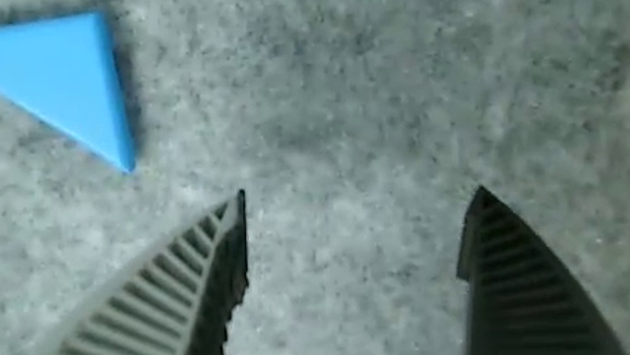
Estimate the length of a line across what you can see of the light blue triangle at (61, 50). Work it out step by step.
Real size ~ 2.3 cm
Opposite edges: (26, 109), (85, 13)
Size in pixels = sqrt((85 - 26)**2 + (109 - 13)**2) = 113 px
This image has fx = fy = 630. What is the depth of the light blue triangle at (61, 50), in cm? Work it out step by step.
Distance = focal length * real size / size in pixels = 630 * 2.3 / 113 = 12.8 cm
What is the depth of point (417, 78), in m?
0.134
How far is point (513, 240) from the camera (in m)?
0.107
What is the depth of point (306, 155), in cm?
13.7
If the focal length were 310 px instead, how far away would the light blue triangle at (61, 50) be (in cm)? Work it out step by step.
Distance = focal length * real size / size in pixels = 310 * 2.3 / 113 = 6.3 cm
